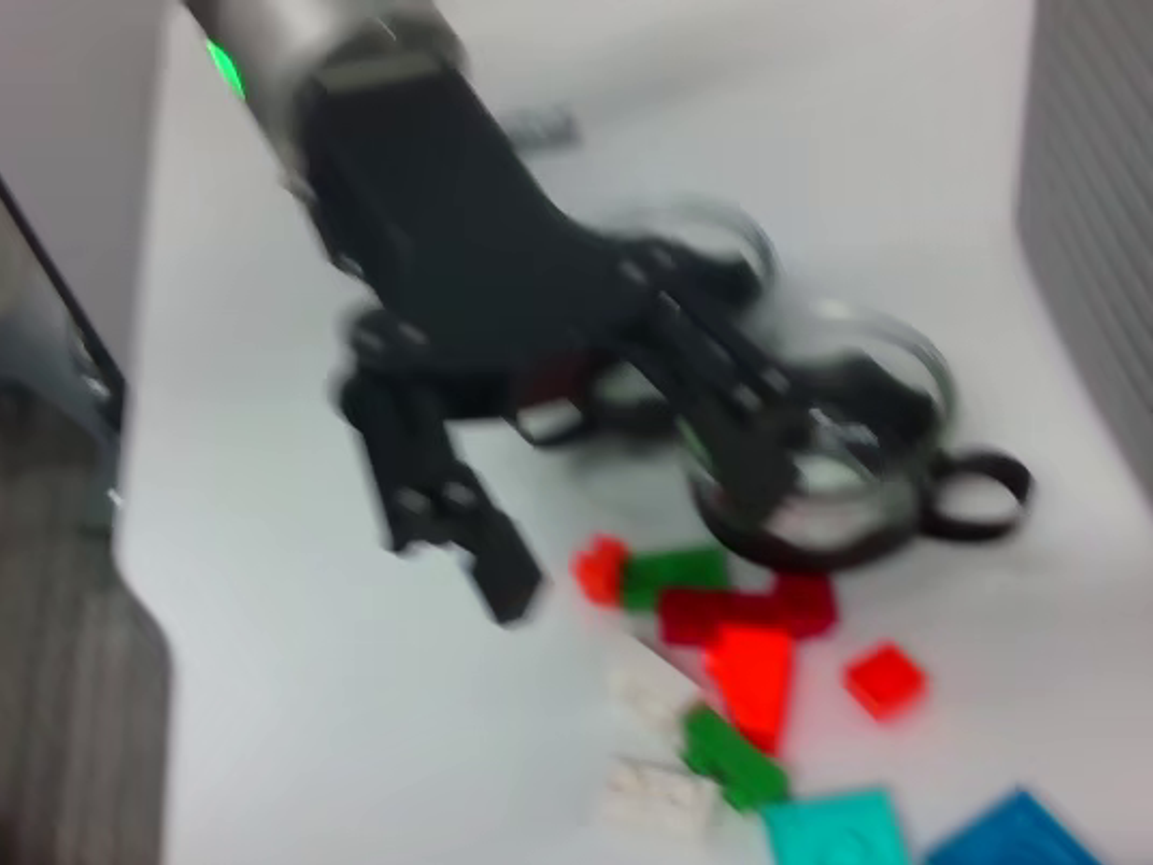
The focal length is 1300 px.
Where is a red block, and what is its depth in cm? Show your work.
Location: (887, 678)
Opposite edges: (860, 703), (910, 658)
Apparent span = sqrt((910 - 860)^2 + (703 - 658)^2) = 67 px
Real span: about 1.8 cm
Depth = focal length * real span / apparent span = 1300 * 1.8 / 67 = 34.9 cm
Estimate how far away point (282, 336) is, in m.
0.51
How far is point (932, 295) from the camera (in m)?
0.45
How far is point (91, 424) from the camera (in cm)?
144.1
